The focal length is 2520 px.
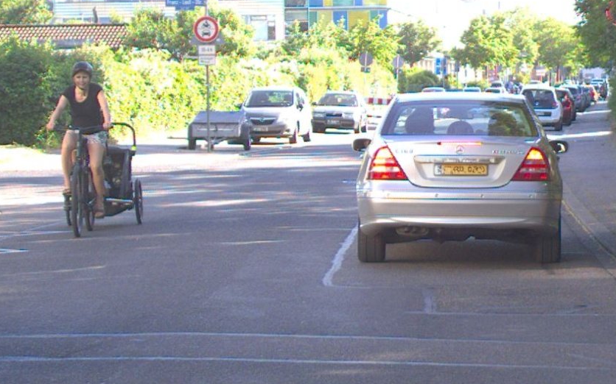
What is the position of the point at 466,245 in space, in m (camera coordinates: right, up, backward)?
(1.31, -0.43, -20.73)

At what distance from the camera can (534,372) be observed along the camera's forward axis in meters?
13.4

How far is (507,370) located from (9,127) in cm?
4460

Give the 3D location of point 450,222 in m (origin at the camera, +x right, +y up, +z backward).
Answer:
(1.11, -0.24, -19.70)

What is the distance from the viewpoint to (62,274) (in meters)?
20.5

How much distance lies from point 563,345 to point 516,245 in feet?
18.8

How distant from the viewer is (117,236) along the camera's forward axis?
26.0m

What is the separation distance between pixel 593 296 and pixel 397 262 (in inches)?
123

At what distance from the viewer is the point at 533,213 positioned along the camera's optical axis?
19.7 meters

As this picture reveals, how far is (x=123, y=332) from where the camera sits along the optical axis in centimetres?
1543

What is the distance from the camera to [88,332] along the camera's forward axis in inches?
609

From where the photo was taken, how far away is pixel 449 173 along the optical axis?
767 inches

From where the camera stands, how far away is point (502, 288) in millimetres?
18337

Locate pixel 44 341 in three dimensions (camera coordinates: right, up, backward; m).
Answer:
(-1.54, -0.87, -14.94)

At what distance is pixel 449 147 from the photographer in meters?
19.8
